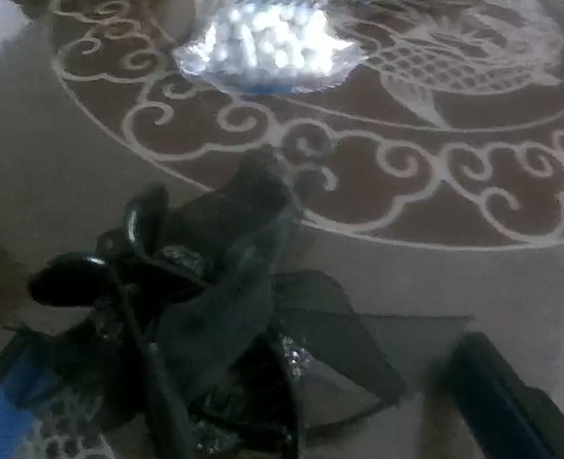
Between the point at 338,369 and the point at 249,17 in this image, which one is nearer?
the point at 338,369

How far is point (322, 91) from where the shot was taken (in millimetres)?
172

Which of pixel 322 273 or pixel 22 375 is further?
pixel 322 273

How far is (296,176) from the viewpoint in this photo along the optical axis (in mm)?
149

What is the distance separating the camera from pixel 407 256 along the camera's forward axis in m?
0.13

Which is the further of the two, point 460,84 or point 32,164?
point 460,84

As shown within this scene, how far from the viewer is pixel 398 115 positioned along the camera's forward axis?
0.17 metres

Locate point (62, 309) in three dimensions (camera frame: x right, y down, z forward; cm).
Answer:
(-6.2, 2.4, 12.2)

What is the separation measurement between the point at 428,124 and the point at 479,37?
7.7 centimetres

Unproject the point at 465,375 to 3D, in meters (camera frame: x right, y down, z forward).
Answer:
(0.045, 0.036, 0.104)

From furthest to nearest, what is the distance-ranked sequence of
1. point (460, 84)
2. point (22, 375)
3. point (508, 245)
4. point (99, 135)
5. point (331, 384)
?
point (460, 84)
point (99, 135)
point (508, 245)
point (331, 384)
point (22, 375)

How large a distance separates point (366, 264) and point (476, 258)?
0.04m

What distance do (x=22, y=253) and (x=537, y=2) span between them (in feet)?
0.97

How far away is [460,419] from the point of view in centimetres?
10.8

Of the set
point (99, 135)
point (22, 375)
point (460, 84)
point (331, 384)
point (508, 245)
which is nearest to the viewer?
point (22, 375)

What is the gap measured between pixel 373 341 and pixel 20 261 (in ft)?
0.35

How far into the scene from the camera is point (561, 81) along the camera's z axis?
185 millimetres

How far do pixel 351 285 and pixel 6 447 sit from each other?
9.6cm

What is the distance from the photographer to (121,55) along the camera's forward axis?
0.605 ft

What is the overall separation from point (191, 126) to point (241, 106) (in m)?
0.02

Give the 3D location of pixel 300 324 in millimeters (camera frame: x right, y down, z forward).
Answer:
(5, 25, 120)

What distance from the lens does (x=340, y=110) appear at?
0.17 meters

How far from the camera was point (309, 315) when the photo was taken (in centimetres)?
12.2
